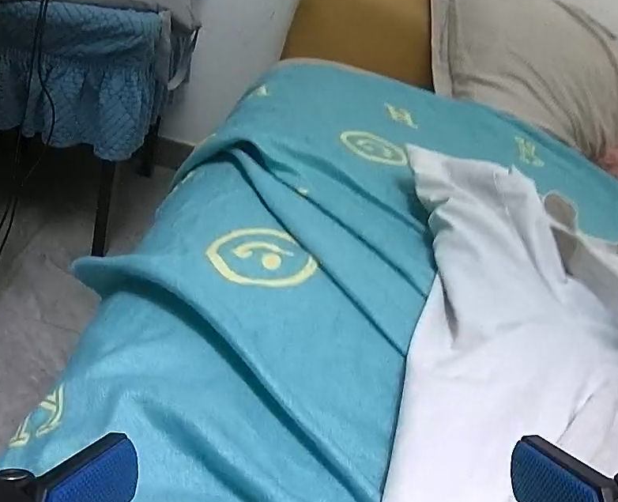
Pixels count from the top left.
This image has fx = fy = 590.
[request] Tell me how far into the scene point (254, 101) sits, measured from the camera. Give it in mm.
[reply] 704mm.
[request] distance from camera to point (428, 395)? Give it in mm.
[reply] 279mm.
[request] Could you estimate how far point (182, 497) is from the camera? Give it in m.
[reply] 0.216m.
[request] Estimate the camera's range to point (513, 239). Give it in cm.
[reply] 42.6cm.
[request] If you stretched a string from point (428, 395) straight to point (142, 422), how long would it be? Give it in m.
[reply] 0.136m.
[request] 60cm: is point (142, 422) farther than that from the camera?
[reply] No.
